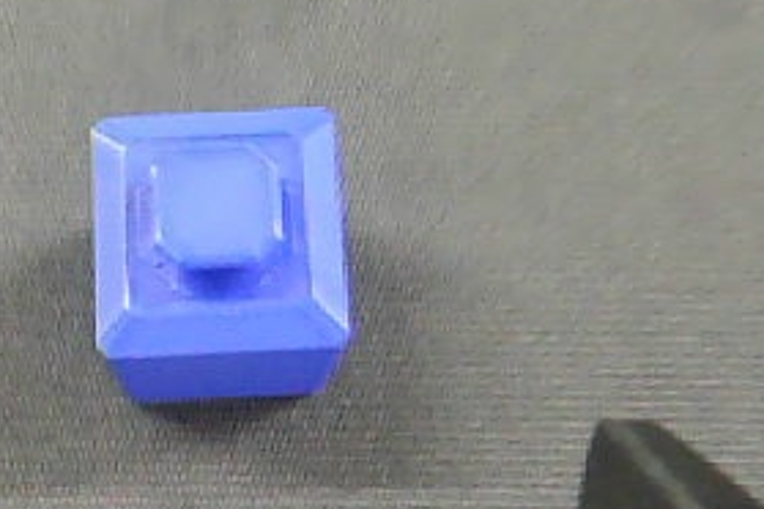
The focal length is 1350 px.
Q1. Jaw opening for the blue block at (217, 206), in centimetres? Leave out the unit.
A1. 4.6

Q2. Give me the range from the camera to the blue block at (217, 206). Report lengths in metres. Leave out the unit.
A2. 0.239

